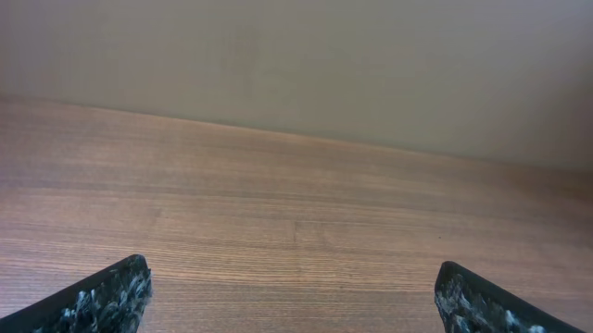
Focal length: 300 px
[request] what is distance of the plain beige wall near (296, 65) to the camera
[reply] 57.7 cm from the camera.
[request] Compute the depth of the spot at pixel (351, 219) in camera coordinates.
[reply] Roughly 41.5 cm.
[request] what is distance of the spot at pixel (569, 40) to the camera
[reply] Its depth is about 61.7 cm.
[request] Between the plain beige wall near (296, 65) and the spot at pixel (75, 187), how far is it?
[reply] Straight line: 40.9 cm.
